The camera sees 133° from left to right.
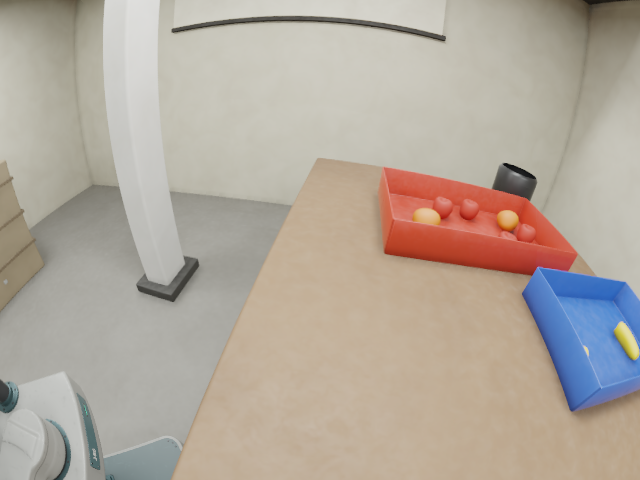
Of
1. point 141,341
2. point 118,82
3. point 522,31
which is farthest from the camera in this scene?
point 522,31

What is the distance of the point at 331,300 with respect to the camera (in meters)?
0.768

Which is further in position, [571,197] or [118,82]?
[571,197]

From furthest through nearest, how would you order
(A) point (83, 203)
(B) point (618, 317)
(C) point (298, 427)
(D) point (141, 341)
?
1. (A) point (83, 203)
2. (D) point (141, 341)
3. (B) point (618, 317)
4. (C) point (298, 427)

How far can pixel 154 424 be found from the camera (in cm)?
99.1

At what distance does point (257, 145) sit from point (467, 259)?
2.343 metres

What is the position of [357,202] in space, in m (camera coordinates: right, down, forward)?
(0.180, -0.180, 1.307)

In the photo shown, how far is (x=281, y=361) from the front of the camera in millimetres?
590

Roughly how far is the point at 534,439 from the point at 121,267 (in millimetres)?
2652

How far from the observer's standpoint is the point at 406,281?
85.9 cm

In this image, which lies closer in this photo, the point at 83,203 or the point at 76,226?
the point at 76,226

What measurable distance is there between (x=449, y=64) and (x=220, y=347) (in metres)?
2.862

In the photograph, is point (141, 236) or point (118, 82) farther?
point (141, 236)

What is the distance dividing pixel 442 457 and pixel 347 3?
9.204ft

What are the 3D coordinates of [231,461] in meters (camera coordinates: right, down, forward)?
(-0.165, 0.414, 0.380)

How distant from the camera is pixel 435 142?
7.817 ft

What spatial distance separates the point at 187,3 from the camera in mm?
1792

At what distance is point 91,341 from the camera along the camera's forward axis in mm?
1279

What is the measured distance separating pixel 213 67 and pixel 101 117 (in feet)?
6.190

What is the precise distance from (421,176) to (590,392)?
1.210 metres

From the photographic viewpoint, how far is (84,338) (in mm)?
1279

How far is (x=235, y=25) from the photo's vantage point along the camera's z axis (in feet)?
6.496

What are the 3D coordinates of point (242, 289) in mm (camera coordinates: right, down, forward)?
(-549, 350, 1881)
